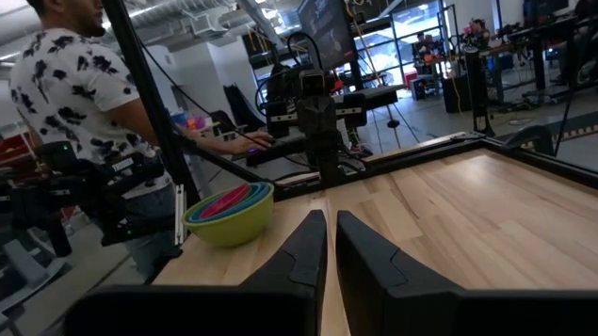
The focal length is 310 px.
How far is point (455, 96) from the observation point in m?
3.87

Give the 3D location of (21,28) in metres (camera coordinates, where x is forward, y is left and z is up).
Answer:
(2.813, 2.548, 1.278)

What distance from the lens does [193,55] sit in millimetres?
4146

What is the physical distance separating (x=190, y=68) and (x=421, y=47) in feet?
11.29

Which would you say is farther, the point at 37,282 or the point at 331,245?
the point at 37,282

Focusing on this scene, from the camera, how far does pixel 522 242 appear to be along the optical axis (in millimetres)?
376

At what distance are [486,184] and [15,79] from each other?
115.4 cm

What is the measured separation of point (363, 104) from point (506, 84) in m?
4.23

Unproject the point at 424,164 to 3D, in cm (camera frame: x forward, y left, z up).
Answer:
(72.7, -29.7, 0.9)

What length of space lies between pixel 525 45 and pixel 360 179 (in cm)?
397.7

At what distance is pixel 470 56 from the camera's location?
3272 millimetres

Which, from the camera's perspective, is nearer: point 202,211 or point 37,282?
point 202,211

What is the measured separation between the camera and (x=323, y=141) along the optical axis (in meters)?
0.72

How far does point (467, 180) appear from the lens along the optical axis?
58.3 cm

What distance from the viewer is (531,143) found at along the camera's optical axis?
624 millimetres

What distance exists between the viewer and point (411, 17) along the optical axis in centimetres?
468.5

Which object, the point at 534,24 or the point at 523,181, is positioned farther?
the point at 534,24
